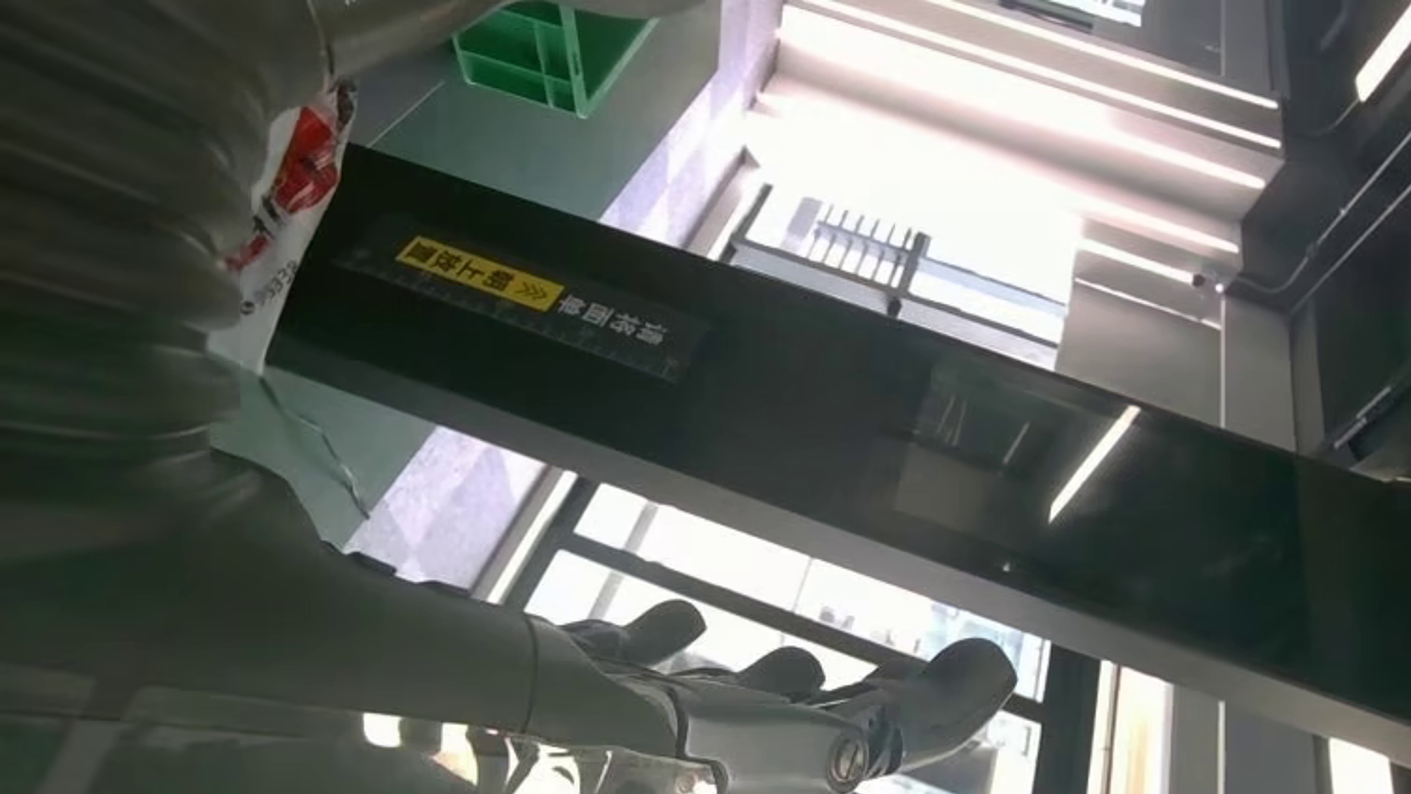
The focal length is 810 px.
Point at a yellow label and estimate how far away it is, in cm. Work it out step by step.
Pixel: (428, 254)
Opposite edges: (406, 248), (557, 299)
Span in pixels = √((557 - 406)² + (299 - 248)²) = 159 px
Actual span ≈ 9.4 cm
Distance = focal length · actual span / span in pixels = 810 · 9.4 / 159 = 47.9 cm
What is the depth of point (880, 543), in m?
0.388
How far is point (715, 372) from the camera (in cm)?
43.0
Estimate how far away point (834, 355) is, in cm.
44.5
